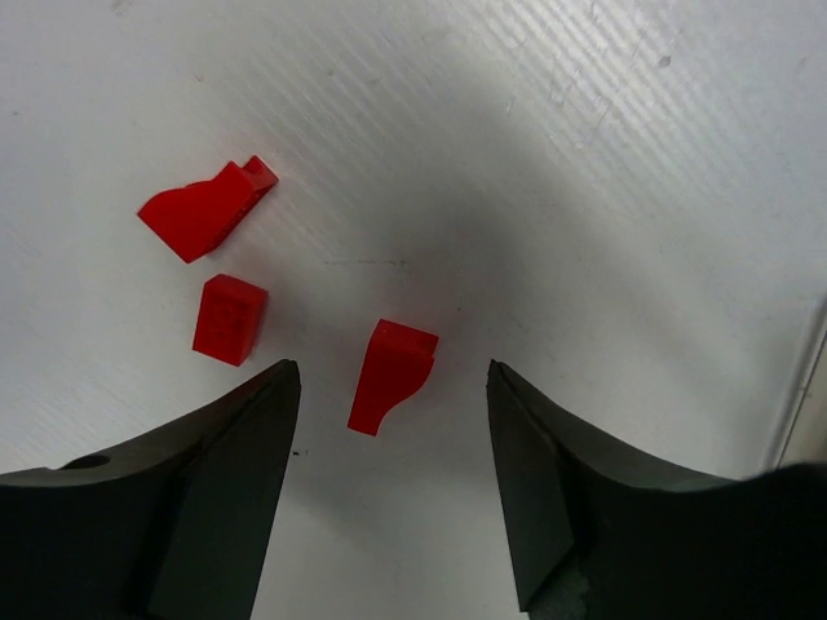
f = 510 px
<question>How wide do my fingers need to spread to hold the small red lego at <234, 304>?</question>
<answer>1.8 centimeters.</answer>
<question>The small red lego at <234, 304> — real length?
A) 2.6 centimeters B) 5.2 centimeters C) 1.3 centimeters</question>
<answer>A)</answer>
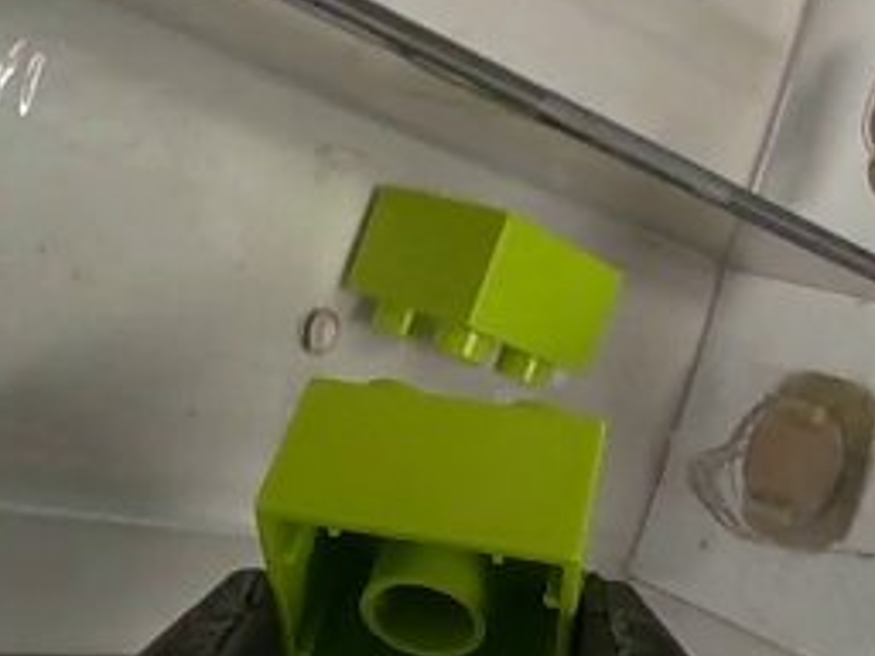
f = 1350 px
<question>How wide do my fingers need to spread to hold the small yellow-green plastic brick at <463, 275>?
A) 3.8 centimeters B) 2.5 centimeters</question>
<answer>B)</answer>
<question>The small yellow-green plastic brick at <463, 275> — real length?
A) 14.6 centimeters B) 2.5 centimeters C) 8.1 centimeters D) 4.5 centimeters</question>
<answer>D)</answer>
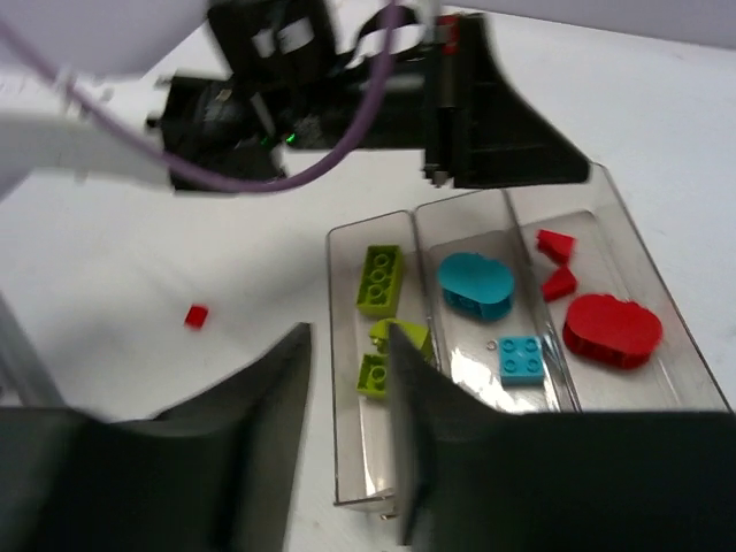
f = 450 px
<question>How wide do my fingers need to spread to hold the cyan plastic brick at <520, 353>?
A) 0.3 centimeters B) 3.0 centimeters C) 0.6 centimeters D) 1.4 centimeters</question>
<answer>B)</answer>
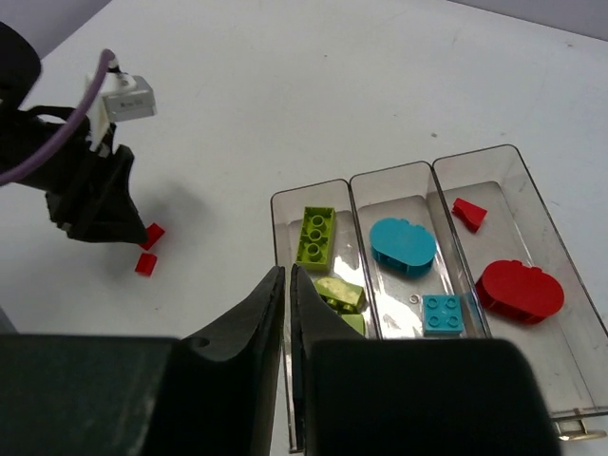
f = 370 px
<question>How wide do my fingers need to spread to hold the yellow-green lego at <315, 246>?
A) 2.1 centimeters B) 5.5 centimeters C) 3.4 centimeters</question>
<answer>C)</answer>
